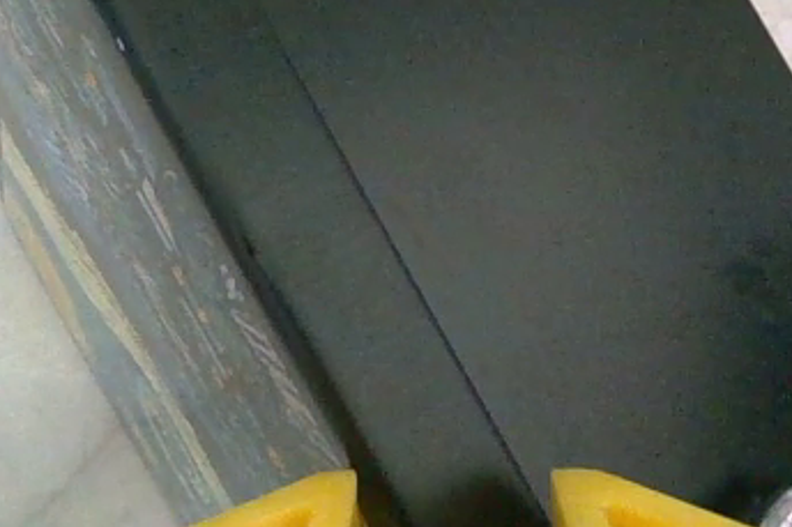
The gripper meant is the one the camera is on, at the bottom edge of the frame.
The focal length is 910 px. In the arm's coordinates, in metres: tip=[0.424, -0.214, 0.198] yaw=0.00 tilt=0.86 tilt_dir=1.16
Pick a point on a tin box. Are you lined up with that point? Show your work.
Tin box: pixel (604, 201)
Where the gripper would land if lowered vertically: (459, 522)
Gap right in the picture ≈ 0.019 m
Gap up in the picture ≈ 0.036 m
Picture right, in the arm's axes = (cos(yaw), sin(yaw)) = (cos(0.00), sin(0.00)) = (1.000, 0.000)
Picture up, in the arm's axes = (-sin(yaw), cos(yaw)) = (0.000, 1.000)
Move = gap right * picture right + gap up * picture up = 0.019 * (1.000, 0.000) + 0.036 * (0.000, 1.000) = (0.019, 0.036) m
Target = tip + move = (0.424, -0.214) + (0.019, 0.036) = (0.443, -0.178) m
Length of the move = sqrt(0.019^2 + 0.036^2) = 0.041 m
Lined up (within 0.02 m)? 0.041 >= 0.02, so no
